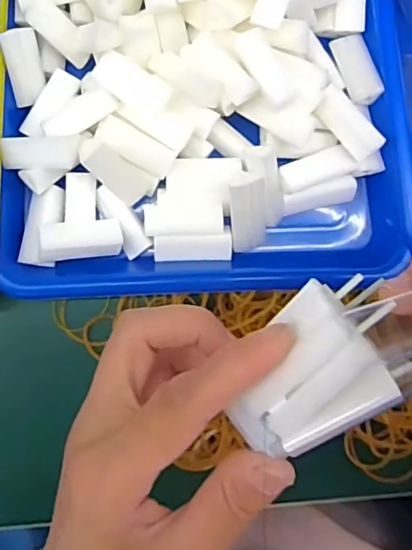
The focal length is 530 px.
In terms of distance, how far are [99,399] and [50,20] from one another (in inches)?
8.39

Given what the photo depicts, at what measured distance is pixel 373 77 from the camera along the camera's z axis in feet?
1.009

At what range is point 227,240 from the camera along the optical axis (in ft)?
1.023

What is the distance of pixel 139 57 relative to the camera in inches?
11.22

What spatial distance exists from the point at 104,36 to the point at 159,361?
0.547 feet

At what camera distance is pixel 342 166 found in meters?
0.310

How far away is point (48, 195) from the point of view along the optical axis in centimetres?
29.9

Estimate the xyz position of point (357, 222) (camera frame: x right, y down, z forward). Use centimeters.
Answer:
(9.3, -3.5, 33.5)

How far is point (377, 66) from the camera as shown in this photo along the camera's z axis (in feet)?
1.009

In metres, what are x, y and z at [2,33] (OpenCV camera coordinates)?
(-0.120, -0.139, 0.278)

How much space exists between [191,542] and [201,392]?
54 mm

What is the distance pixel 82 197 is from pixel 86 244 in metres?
0.027

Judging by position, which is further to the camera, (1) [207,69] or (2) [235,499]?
(1) [207,69]

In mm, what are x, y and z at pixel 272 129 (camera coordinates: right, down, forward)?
(39, -85, 300)

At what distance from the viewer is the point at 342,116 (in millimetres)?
300

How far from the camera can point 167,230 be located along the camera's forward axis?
30.6 cm

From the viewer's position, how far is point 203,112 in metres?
0.290

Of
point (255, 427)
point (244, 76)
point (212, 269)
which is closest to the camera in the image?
point (255, 427)

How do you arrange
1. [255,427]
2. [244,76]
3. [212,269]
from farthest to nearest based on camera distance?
[212,269] → [244,76] → [255,427]

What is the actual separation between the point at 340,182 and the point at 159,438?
0.190 meters

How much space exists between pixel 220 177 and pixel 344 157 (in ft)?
0.244

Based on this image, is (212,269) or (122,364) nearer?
(122,364)
